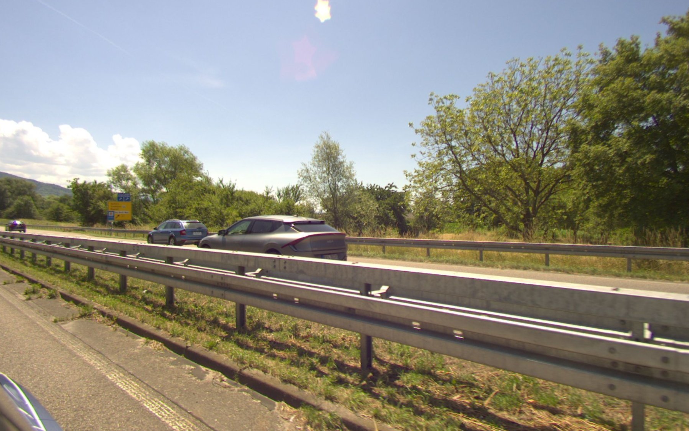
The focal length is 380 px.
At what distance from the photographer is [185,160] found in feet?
168

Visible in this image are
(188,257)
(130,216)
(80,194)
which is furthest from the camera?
(80,194)

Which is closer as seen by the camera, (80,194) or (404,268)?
(404,268)

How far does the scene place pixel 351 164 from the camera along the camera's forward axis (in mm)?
24963

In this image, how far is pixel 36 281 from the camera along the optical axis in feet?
28.2

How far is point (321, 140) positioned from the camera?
24.9 metres

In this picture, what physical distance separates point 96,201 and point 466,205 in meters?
56.7

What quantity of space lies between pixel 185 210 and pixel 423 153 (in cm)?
2477

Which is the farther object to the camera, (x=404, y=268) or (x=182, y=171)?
(x=182, y=171)

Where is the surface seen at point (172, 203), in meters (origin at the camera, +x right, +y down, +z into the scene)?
(-16.86, -1.14, 37.08)

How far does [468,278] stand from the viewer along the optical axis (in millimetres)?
9803

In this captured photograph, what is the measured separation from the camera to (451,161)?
24533 mm

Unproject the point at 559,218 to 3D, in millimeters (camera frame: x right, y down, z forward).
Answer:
(13472, 195, 24534)

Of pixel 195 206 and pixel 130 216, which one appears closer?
pixel 195 206

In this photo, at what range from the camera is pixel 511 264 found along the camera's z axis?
12.1 metres

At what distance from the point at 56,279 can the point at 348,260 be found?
706 cm

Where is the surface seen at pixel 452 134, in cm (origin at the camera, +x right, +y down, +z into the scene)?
(598, -435, 2151)

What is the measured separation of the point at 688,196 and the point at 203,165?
164ft

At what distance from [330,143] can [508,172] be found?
35.7 ft

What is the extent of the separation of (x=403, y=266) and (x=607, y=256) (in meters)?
7.32

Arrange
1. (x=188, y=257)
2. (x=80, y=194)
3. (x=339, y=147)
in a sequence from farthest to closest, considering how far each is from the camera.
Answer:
(x=80, y=194) > (x=339, y=147) > (x=188, y=257)

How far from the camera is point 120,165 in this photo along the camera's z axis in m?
51.7

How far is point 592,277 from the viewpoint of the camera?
10.4 meters
